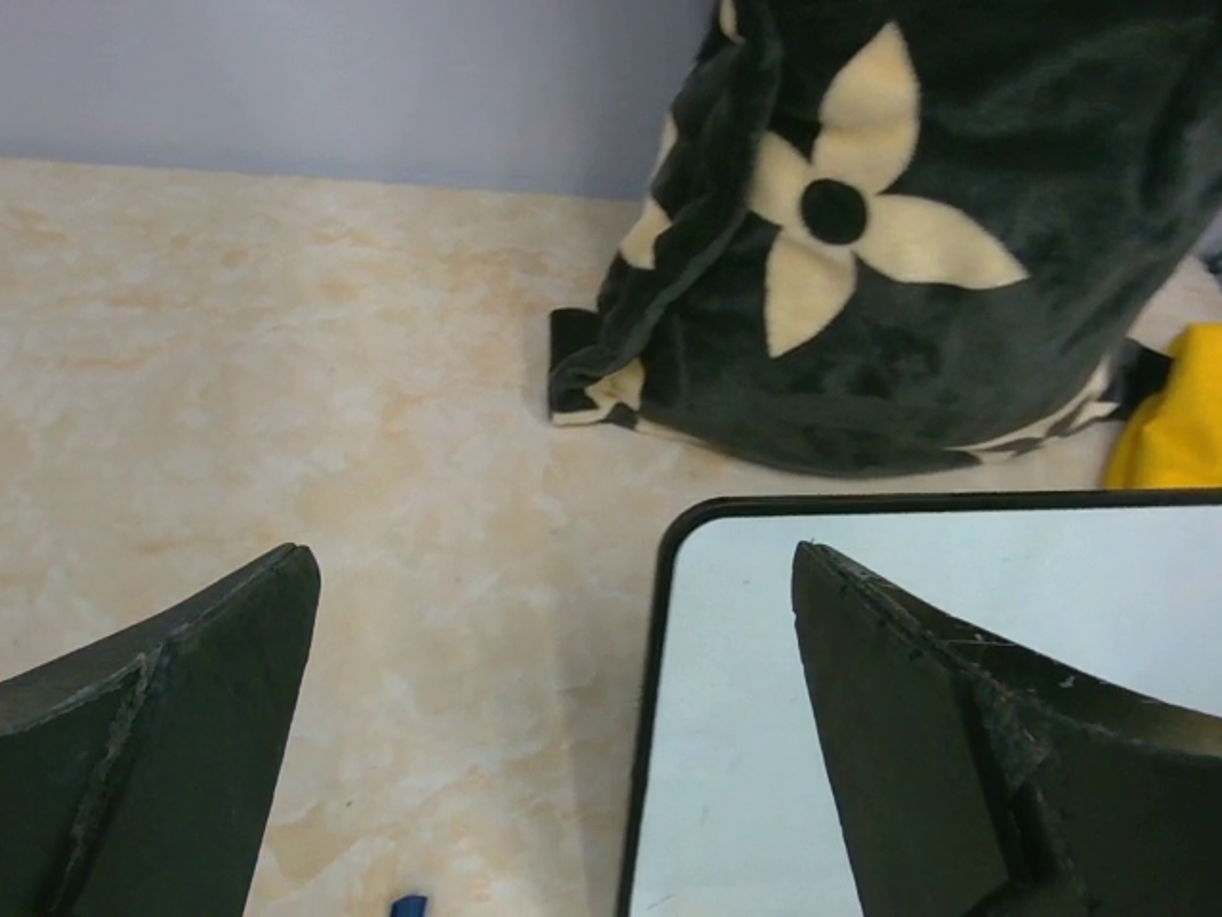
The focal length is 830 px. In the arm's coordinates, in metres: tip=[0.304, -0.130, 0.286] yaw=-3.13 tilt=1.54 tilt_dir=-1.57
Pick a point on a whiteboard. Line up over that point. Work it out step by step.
Whiteboard: pixel (1182, 600)
Where the gripper would land: (446, 882)
Gap right in the image ≈ 0.257 m
Gap up in the image ≈ 0.071 m
Image right, in the arm's axes = (cos(yaw), sin(yaw)) = (cos(-3.13), sin(-3.13)) = (-1.000, -0.012)
Image up, in the arm's axes = (-sin(yaw), cos(yaw)) = (0.012, -1.000)
Move = gap right * image right + gap up * image up = 0.257 * (-1.000, -0.012) + 0.071 * (0.012, -1.000) = (-0.256, -0.074) m
Target = tip + move = (0.304, -0.130) + (-0.256, -0.074) = (0.048, -0.204) m
Distance to move = sqrt((-0.256)^2 + (-0.074)^2) = 0.266 m
Lined up to begin with (within 0.02 m)? 0.266 >= 0.02, so no
